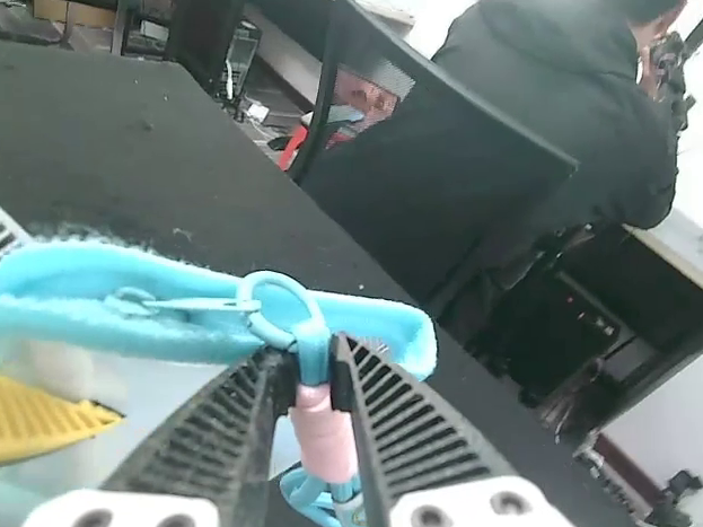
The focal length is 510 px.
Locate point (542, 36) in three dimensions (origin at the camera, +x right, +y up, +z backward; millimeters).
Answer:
(287, 341, -762)

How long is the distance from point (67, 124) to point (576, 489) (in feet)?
1.89

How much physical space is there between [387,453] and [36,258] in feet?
0.30

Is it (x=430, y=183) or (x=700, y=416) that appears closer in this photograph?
(x=430, y=183)

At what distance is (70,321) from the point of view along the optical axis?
11.9 centimetres

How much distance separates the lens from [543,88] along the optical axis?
2.570 ft

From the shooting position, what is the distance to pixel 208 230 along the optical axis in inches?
18.54

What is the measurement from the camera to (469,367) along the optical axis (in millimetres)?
508

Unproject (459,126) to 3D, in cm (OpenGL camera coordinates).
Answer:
(15.6, 19.7, -73.2)

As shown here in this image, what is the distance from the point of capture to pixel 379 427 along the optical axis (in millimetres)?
95

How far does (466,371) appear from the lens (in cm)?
49.9

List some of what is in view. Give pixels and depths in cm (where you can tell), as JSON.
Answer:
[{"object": "pink strap", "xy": [323, 427], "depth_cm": 13.7}, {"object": "pouch", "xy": [62, 291], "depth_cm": 12.3}, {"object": "ring", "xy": [282, 281]}]

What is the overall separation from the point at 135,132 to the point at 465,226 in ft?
1.63

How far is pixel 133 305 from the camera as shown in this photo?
0.12m

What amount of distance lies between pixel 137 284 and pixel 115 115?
48.7 cm

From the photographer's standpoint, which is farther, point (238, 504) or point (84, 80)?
point (84, 80)

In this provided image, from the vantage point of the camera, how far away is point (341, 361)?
0.383 ft
